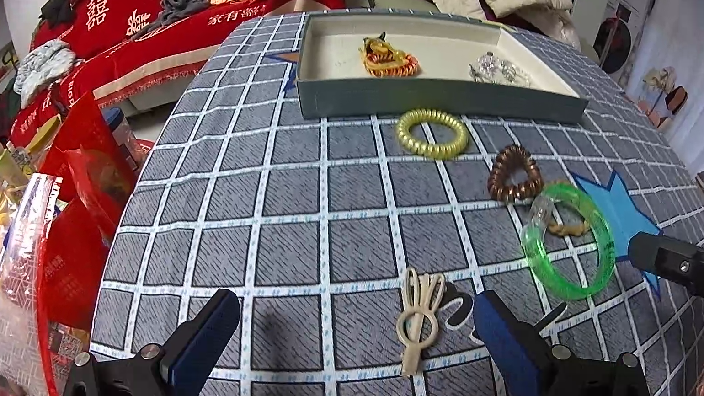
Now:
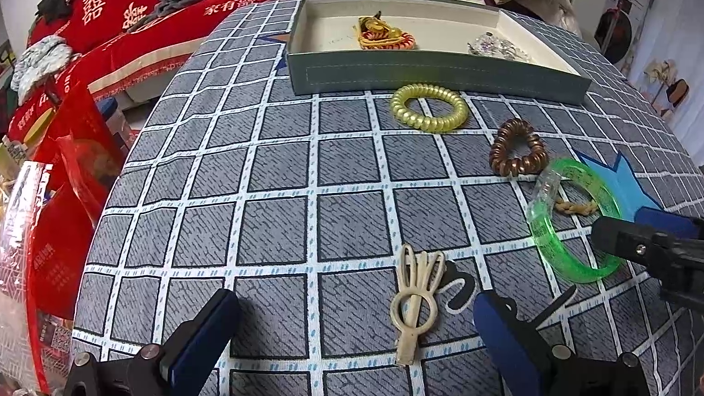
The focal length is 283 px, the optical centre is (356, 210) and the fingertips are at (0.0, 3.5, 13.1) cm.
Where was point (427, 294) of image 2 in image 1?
[429, 312]
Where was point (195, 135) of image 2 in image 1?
[207, 156]
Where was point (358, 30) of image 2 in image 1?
[364, 53]
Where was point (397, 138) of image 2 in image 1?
[402, 164]
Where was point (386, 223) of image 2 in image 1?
[392, 247]
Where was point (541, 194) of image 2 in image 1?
[534, 219]
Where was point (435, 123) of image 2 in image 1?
[437, 150]
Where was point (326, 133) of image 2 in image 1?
[334, 159]
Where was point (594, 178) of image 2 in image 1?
[586, 200]
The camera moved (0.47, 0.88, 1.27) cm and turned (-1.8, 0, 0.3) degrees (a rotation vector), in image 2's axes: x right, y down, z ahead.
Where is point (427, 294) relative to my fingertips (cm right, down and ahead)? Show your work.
Match in image 1: (429, 312)
Lens distortion: small
Corrected for the turn = (429, 312) rotated by (1.8, 0, -0.3) degrees = (429, 302)
Disparity in y = 302 - 294 = 8 px, too small to triangulate
Depth by eye ≈ 11.2 cm
Right of the camera ≈ 3.0 cm
Down from the camera ≈ 3.5 cm
Offset = (right, down, depth) - fingertips = (3.0, 3.5, 11.2) - (0.0, 3.5, 13.1) = (3.0, 0.0, -1.9) cm
Would the fingertips close on that exact spot? maybe
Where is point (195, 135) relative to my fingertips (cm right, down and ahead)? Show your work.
Match in image 1: (207, 156)
Lens distortion: too large to triangulate
Depth by eye ≈ 17.9 cm
Right of the camera ≈ -11.9 cm
Down from the camera ≈ -5.6 cm
Offset = (right, down, depth) - fingertips = (-11.9, -5.6, 17.9) - (0.0, 3.5, 13.1) = (-11.9, -9.1, 4.8) cm
Would the fingertips close on that exact spot? no
